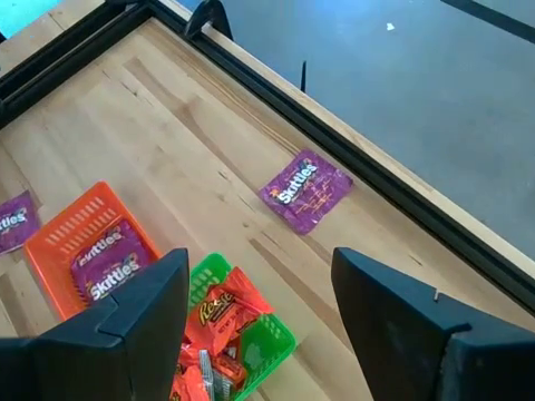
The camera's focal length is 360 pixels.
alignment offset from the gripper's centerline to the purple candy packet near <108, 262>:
Left 15.0 cm; down 14.5 cm.
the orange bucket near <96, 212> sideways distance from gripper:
Left 17.2 cm.
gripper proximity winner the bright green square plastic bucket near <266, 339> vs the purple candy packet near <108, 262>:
The bright green square plastic bucket.
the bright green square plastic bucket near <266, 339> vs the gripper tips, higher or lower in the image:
Lower.
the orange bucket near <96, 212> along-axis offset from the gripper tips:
29.3 cm.
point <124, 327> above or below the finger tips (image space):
Below.
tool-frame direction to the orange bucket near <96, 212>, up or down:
Down.
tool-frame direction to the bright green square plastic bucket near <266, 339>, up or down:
Down.
